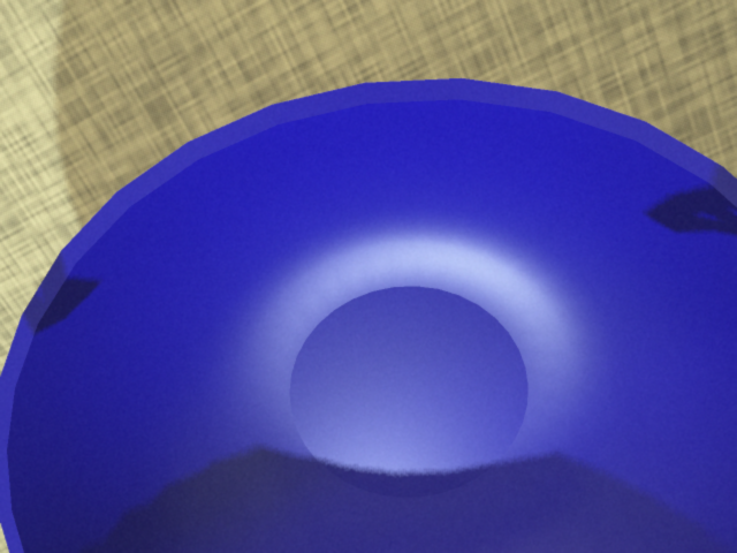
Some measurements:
Prompt: How far does the point at (160, 157) lie from the point of view of this shot in cm?
Response: ~13.9 cm

Prompt: Distance of the point at (570, 462) from the lens in cm?
Response: ~15.4 cm

Prompt: Which one is more in the foreground, the point at (375, 525) or the point at (177, 546)?
Response: the point at (177, 546)

Prompt: How much distance separates the camera from the bowl at (388, 339) in cm?
Response: ~14.8 cm

